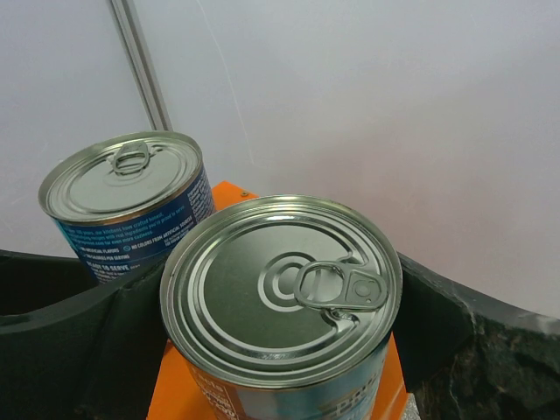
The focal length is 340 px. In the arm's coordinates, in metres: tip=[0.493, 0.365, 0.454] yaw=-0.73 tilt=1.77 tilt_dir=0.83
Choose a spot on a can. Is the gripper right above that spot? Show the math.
Can: pixel (281, 292)
Spot straight below the gripper: (281, 256)
Gap right in the picture ≈ 0.002 m
Gap up in the picture ≈ -0.034 m
Picture right, in the arm's axes = (cos(yaw), sin(yaw)) = (cos(-0.73), sin(-0.73)) = (0.745, -0.667)
Picture up, in the arm's axes = (-sin(yaw), cos(yaw)) = (0.667, 0.745)
Move = gap right × picture right + gap up × picture up = 0.002 × (0.745, -0.667) + (-0.034) × (0.667, 0.745) = (-0.021, -0.027) m
New position = tip + move = (0.493, 0.365) + (-0.021, -0.027) = (0.472, 0.338) m
Length of the move = √((-0.021)² + (-0.027)²) = 0.034 m
Lined up (within 0.02 m)? 0.034 ≥ 0.02, so no
